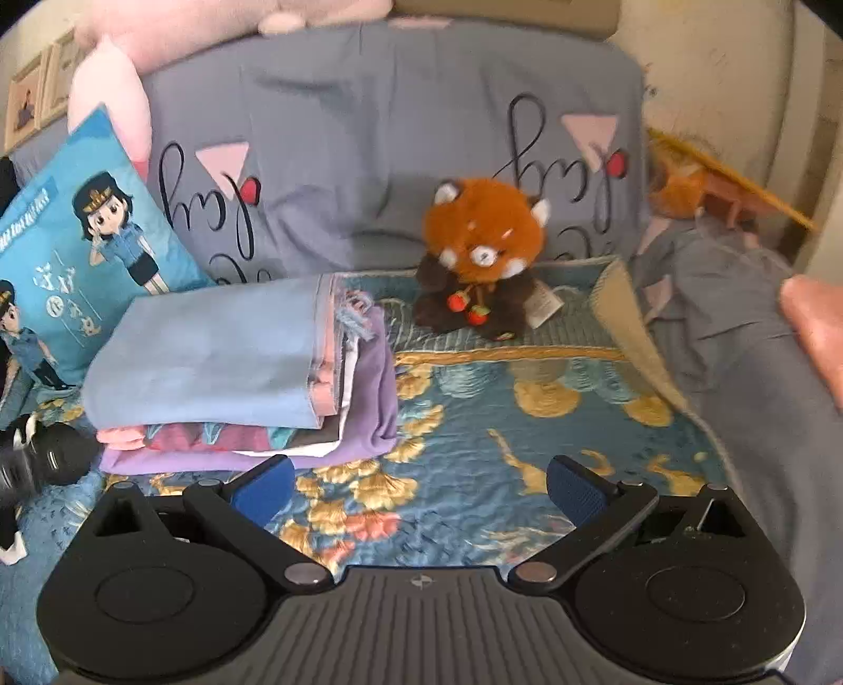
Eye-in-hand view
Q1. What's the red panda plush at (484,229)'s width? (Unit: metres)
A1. The breadth of the red panda plush at (484,229) is about 0.131 metres.

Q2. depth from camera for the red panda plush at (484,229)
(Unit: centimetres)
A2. The red panda plush at (484,229) appears at a camera distance of 43.3 centimetres.

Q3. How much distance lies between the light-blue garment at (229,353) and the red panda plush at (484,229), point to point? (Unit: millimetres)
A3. The actual distance between the light-blue garment at (229,353) and the red panda plush at (484,229) is close to 317 millimetres.

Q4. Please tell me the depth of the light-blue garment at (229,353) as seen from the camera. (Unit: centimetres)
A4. Looking through the camera, the light-blue garment at (229,353) is about 38.4 centimetres away.

